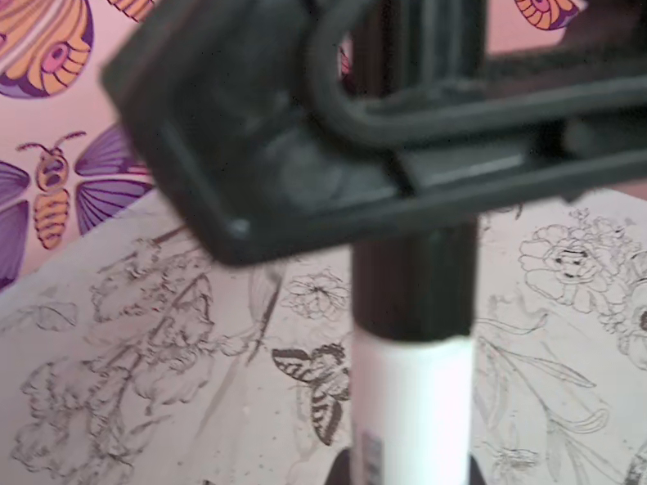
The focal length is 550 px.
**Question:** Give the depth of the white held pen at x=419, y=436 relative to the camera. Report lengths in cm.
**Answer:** Roughly 6.1 centimeters from the viewpoint.

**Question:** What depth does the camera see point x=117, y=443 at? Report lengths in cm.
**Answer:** 43.0 centimeters or so.

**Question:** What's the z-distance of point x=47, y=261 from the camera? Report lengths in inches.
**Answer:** The depth is 22.5 inches.

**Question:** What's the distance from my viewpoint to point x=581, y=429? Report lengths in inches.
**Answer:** Depth: 15.7 inches.

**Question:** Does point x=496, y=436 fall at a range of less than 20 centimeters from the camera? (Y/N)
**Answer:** N

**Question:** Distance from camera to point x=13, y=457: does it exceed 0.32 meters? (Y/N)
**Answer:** Y

